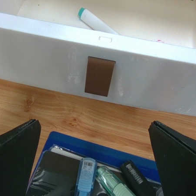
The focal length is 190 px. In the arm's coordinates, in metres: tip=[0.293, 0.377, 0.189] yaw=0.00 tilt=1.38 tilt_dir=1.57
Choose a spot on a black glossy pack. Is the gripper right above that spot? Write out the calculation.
Black glossy pack: at (56, 175)
Going straight down, the gripper lands at: (91, 163)
Offset right in the picture ≈ -0.052 m
Offset up in the picture ≈ -0.016 m
Picture right, in the arm's axes = (cos(yaw), sin(yaw)) = (cos(0.00), sin(0.00)) = (1.000, 0.000)
Picture up, in the arm's axes = (-sin(yaw), cos(yaw)) = (0.000, 1.000)
Move = offset right × picture right + offset up × picture up = -0.052 × (1.000, 0.000) + (-0.016) × (0.000, 1.000) = (-0.052, -0.016) m
Target = tip + move = (0.293, 0.377) + (-0.052, -0.016) = (0.241, 0.361) m
Length of the move = √((-0.052)² + (-0.016)²) = 0.054 m
Lined up (within 0.02 m)? 0.054 ≥ 0.02, so no
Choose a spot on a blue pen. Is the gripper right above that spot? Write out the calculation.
Blue pen: at (84, 183)
Going straight down, the gripper lands at: (91, 163)
Offset right in the picture ≈ -0.010 m
Offset up in the picture ≈ -0.029 m
Picture right, in the arm's axes = (cos(yaw), sin(yaw)) = (cos(0.00), sin(0.00)) = (1.000, 0.000)
Picture up, in the arm's axes = (-sin(yaw), cos(yaw)) = (0.000, 1.000)
Move = offset right × picture right + offset up × picture up = -0.010 × (1.000, 0.000) + (-0.029) × (0.000, 1.000) = (-0.010, -0.029) m
Target = tip + move = (0.293, 0.377) + (-0.010, -0.029) = (0.283, 0.348) m
Length of the move = √((-0.010)² + (-0.029)²) = 0.031 m
Lined up (within 0.02 m)? 0.031 ≥ 0.02, so no
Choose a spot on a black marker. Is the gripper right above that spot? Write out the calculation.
Black marker: at (137, 176)
Going straight down, the gripper lands at: (91, 163)
Offset right in the picture ≈ 0.069 m
Offset up in the picture ≈ -0.018 m
Picture right, in the arm's axes = (cos(yaw), sin(yaw)) = (cos(0.00), sin(0.00)) = (1.000, 0.000)
Picture up, in the arm's axes = (-sin(yaw), cos(yaw)) = (0.000, 1.000)
Move = offset right × picture right + offset up × picture up = 0.069 × (1.000, 0.000) + (-0.018) × (0.000, 1.000) = (0.069, -0.018) m
Target = tip + move = (0.293, 0.377) + (0.069, -0.018) = (0.362, 0.359) m
Length of the move = √(0.069² + (-0.018)²) = 0.071 m
Lined up (within 0.02 m)? 0.071 ≥ 0.02, so no
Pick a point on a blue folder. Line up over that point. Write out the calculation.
Blue folder: at (100, 150)
Going straight down, the gripper lands at: (91, 163)
Offset right in the picture ≈ 0.016 m
Offset up in the picture ≈ 0.026 m
Picture right, in the arm's axes = (cos(yaw), sin(yaw)) = (cos(0.00), sin(0.00)) = (1.000, 0.000)
Picture up, in the arm's axes = (-sin(yaw), cos(yaw)) = (0.000, 1.000)
Move = offset right × picture right + offset up × picture up = 0.016 × (1.000, 0.000) + 0.026 × (0.000, 1.000) = (0.016, 0.026) m
Target = tip + move = (0.293, 0.377) + (0.016, 0.026) = (0.309, 0.403) m
Length of the move = √(0.016² + 0.026²) = 0.031 m
Lined up before the move (within 0.02 m)? 0.031 ≥ 0.02, so no
